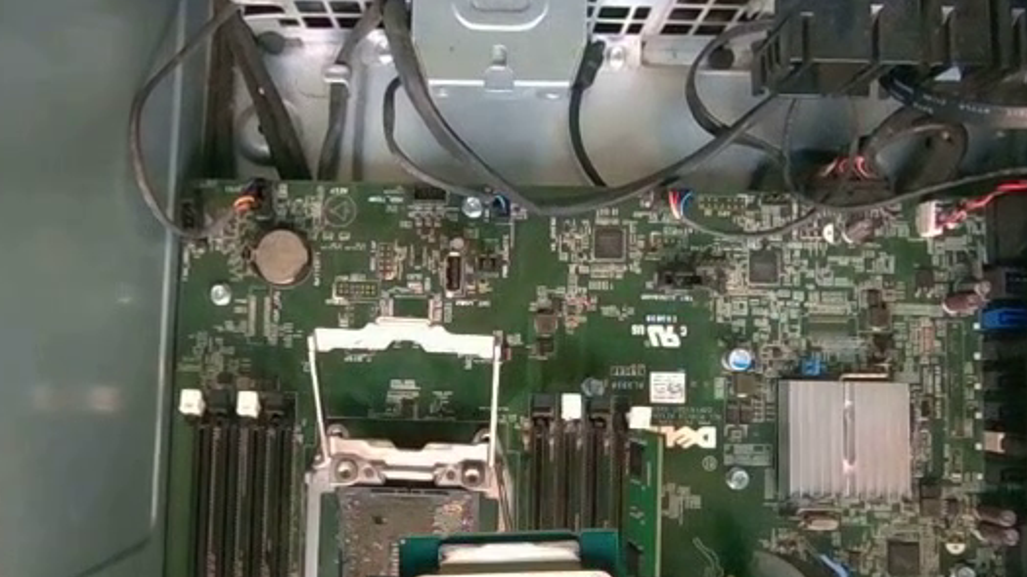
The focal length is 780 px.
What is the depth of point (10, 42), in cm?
19.2
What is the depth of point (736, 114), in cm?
31.1
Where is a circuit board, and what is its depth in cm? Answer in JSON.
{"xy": [662, 347], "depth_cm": 29.0}
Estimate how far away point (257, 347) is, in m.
0.292
